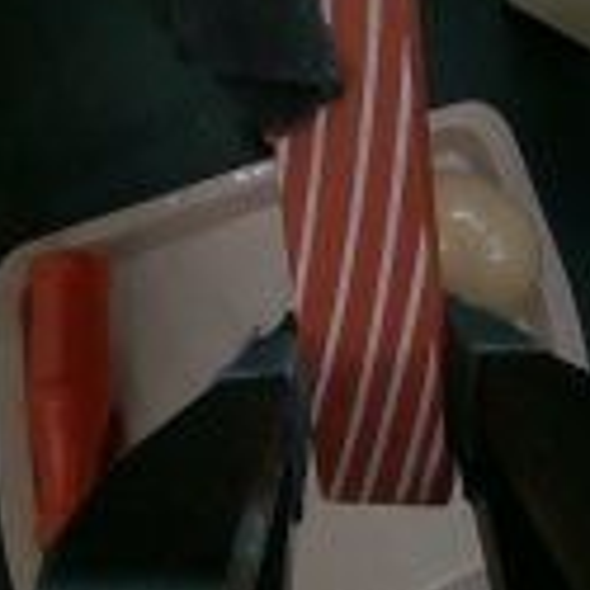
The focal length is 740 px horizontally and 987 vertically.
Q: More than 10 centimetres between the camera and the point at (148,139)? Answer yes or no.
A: Yes
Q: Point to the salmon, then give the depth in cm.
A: (370,214), 12.4 centimetres
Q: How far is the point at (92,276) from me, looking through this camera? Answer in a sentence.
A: The depth is 29.1 centimetres.
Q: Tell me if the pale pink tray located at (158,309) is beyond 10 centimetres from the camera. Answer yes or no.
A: Yes
